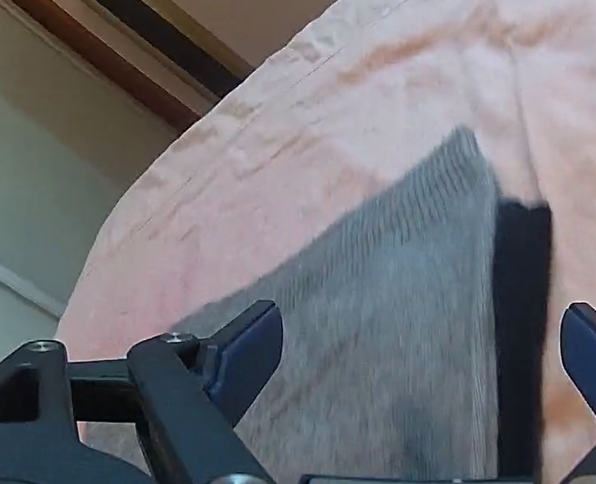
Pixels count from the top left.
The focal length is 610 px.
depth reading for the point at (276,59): 0.712 metres
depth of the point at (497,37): 0.335 metres
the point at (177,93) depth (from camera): 1.691 metres
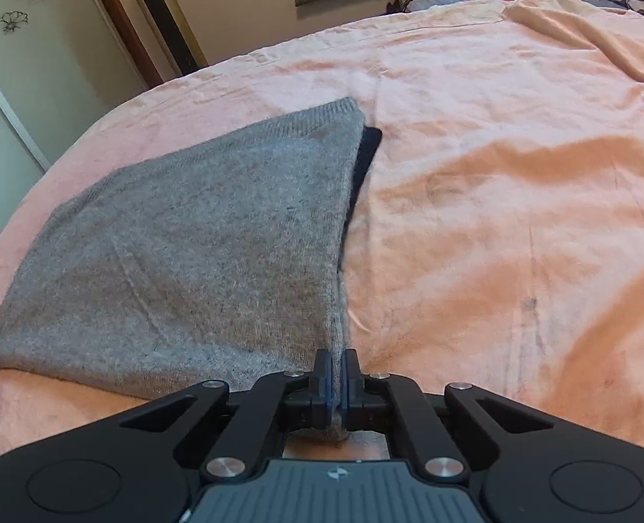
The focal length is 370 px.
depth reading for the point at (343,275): 0.184 metres
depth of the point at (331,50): 0.479 metres
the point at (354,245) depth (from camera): 0.200 metres
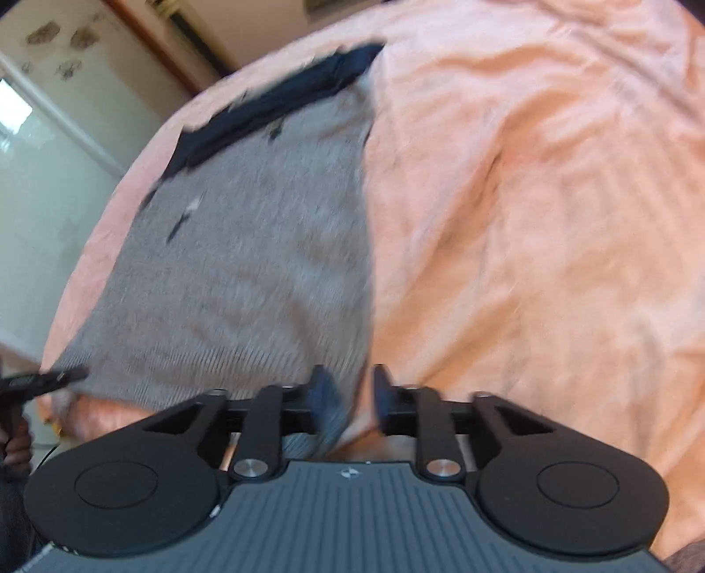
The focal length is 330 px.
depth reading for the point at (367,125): 0.273 metres
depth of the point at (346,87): 0.334 metres
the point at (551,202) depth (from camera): 0.159 metres
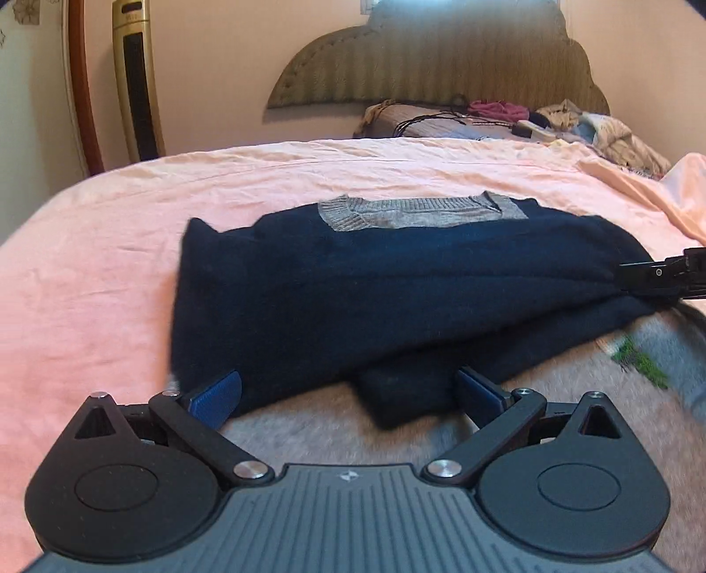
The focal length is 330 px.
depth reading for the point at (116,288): 0.201 metres
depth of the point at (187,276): 0.188 metres
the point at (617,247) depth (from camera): 0.223 metres
